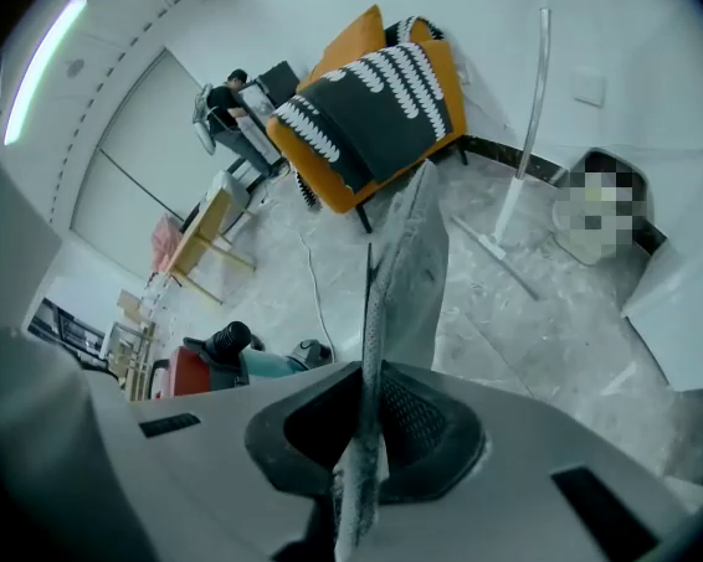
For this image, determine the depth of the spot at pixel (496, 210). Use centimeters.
52.8
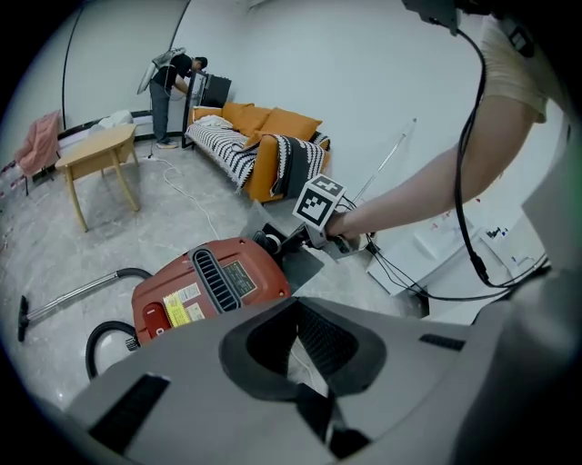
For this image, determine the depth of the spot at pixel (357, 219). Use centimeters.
23.5
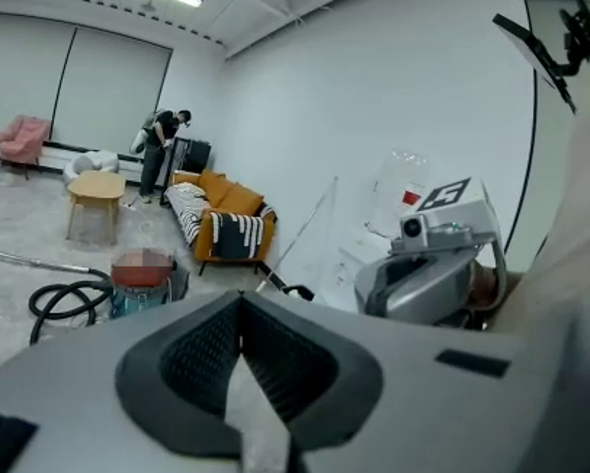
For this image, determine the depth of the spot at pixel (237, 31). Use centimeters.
236.3
